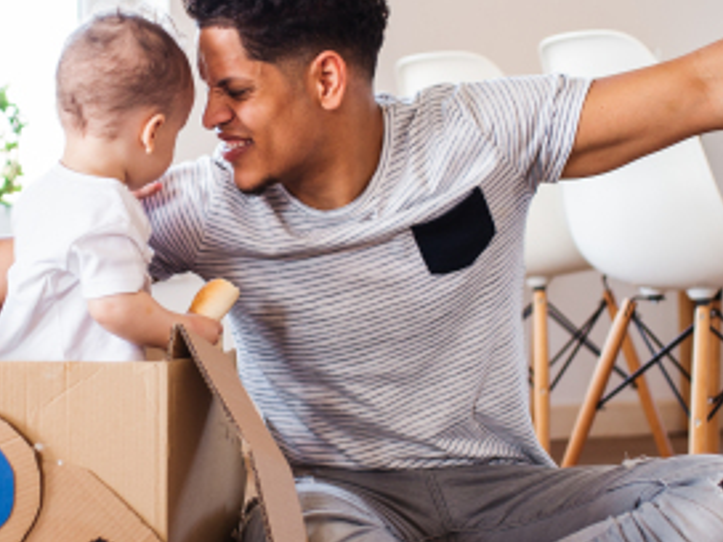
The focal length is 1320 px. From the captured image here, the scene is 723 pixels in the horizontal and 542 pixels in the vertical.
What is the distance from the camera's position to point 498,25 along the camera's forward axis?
3.48 meters

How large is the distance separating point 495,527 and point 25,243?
0.59m

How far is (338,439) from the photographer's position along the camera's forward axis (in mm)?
1469

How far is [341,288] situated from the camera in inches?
56.7

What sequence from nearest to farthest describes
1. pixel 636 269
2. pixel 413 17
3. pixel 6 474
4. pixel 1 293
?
pixel 6 474 < pixel 1 293 < pixel 636 269 < pixel 413 17

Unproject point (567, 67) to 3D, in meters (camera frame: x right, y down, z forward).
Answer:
(0.37, -0.37, 2.44)

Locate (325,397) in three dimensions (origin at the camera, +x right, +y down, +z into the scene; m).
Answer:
(-0.04, 0.14, 1.47)

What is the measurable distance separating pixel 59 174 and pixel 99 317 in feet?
0.61

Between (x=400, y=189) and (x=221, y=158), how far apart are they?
0.67ft

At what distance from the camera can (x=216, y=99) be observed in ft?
4.72

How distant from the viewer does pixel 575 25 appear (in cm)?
358

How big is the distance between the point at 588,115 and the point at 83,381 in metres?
0.66

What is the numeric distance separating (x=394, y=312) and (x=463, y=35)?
2.12 m

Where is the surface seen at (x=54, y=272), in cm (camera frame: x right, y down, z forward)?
(-32, 0, 133)

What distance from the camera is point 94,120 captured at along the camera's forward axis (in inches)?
54.9

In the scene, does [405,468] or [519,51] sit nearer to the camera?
[405,468]

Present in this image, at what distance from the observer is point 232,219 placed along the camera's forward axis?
1.45 meters

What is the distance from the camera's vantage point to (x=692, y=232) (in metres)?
2.43

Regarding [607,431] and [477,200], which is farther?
[607,431]

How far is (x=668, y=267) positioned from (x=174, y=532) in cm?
154

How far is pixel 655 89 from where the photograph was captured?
4.85 ft

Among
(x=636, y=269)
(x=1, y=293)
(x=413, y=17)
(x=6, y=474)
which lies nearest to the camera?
(x=6, y=474)

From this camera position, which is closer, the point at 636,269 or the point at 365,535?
the point at 365,535
